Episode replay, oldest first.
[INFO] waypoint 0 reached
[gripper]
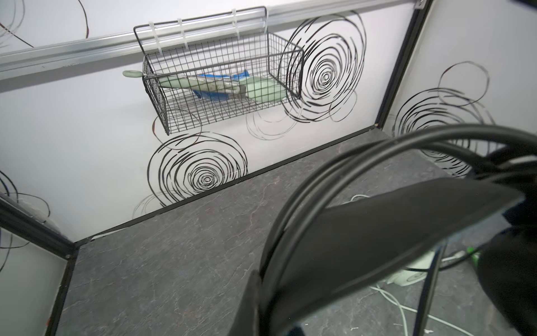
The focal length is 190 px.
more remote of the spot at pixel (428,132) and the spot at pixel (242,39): spot at pixel (242,39)
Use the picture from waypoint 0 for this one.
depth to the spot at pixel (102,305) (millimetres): 429
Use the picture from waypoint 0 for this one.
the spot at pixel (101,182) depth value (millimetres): 515
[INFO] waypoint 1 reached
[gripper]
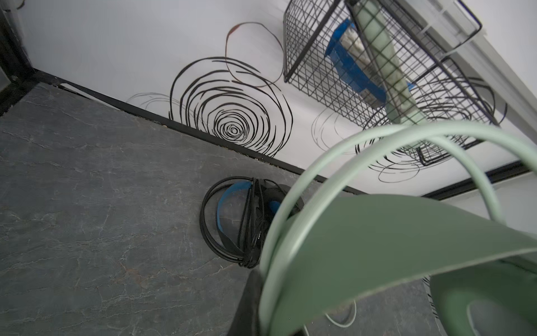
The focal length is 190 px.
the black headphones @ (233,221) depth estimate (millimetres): 421
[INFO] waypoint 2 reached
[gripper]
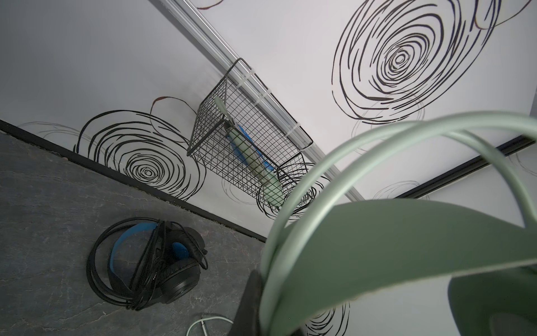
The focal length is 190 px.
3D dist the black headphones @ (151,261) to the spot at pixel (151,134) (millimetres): 284
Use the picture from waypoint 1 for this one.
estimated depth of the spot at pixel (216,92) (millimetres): 435
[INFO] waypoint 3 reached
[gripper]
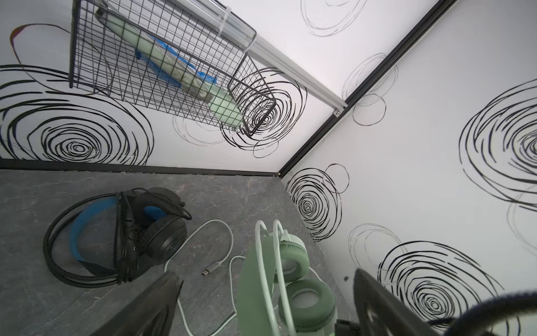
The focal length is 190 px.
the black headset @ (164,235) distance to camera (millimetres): 365
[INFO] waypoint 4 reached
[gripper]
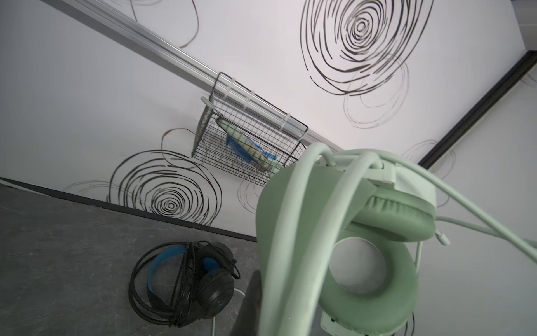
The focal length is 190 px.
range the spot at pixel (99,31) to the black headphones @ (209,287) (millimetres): 512
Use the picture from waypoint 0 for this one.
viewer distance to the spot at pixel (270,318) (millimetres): 63
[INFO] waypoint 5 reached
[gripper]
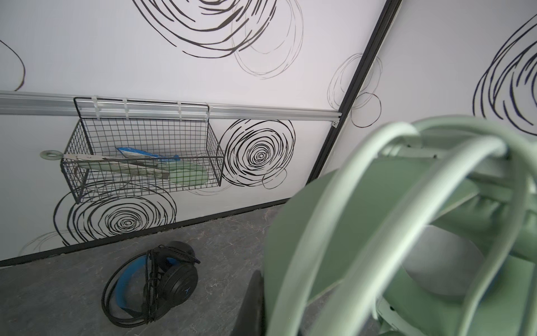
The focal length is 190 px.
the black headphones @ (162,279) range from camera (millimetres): 471
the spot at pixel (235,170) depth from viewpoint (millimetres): 717
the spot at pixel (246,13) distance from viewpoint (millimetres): 432
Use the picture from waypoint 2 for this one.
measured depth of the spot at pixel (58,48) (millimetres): 342
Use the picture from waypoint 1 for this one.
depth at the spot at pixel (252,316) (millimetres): 66
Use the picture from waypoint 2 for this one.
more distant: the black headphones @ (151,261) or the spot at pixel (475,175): spot at pixel (475,175)
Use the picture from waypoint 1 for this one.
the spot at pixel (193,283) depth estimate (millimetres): 336
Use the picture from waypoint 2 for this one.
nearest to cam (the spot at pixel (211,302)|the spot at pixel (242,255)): spot at pixel (211,302)
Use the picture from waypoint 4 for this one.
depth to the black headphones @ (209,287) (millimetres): 78
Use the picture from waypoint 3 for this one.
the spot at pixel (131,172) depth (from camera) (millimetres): 523
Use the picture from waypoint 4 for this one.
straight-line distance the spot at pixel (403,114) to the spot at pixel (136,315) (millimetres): 848
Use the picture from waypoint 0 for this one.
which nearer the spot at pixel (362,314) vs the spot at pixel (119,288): spot at pixel (362,314)
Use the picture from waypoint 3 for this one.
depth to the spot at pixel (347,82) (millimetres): 691
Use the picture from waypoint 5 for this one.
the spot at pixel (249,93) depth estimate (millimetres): 552
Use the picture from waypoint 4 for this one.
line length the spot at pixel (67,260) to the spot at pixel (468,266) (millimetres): 1015
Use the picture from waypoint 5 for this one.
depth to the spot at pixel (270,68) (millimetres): 534
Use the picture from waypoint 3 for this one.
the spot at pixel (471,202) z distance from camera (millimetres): 536
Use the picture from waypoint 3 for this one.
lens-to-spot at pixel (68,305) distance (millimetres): 306
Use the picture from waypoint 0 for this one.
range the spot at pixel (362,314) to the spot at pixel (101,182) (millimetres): 705
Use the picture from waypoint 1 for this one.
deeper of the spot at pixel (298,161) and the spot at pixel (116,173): spot at pixel (298,161)
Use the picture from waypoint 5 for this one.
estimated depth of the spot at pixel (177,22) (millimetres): 391
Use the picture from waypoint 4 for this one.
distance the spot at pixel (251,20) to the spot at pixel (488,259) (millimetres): 851
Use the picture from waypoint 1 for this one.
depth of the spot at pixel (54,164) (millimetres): 320
